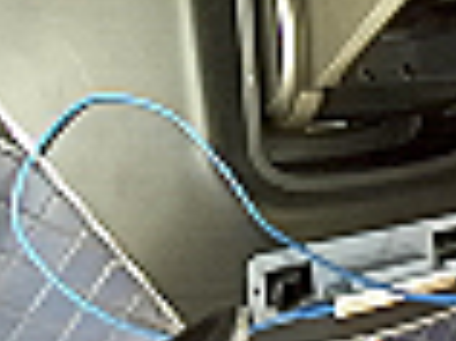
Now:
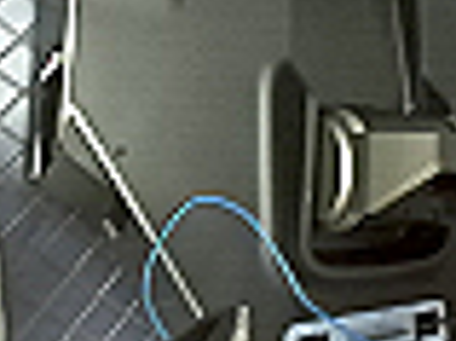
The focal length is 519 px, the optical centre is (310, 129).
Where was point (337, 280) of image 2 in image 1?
[310, 193]
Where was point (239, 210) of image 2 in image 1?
[154, 108]
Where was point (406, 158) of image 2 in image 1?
out of view
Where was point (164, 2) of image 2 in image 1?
out of view
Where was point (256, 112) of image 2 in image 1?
out of view
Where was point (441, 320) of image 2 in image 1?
out of view
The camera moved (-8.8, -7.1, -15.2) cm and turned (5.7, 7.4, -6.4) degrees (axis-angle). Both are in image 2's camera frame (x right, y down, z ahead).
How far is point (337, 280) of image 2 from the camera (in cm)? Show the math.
In image 1: (310, 193)
Lens distortion: small
Without the rotation = (310, 193) rotated by (-5.7, -7.4, 6.4) degrees = (232, 243)
Disparity in x = 232 - 337 = -105 px
Pixels from centre = 232 - 310 = -78 px
Depth = (focal length * move right - pixels from centre * move ahead) / disparity = (519 * (-8.8) - (-78) * (-15.2)) / (-105) = (-4567.2 - 1185.6) / (-105) = -5752.8 / (-105) = 54.8 cm
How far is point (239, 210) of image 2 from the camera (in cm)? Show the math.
In image 1: (154, 108)
Lens distortion: small
Without the rotation = (154, 108) rotated by (-5.7, -7.4, 6.4) degrees = (78, 138)
Disparity in x = 78 - 239 = -161 px
Pixels from centre = 78 - 310 = -232 px
Depth = (focal length * move right - pixels from centre * move ahead) / disparity = (519 * (-8.8) - (-232) * (-15.2)) / (-161) = (-4567.2 - 3526.4) / (-161) = -8093.6 / (-161) = 50.3 cm
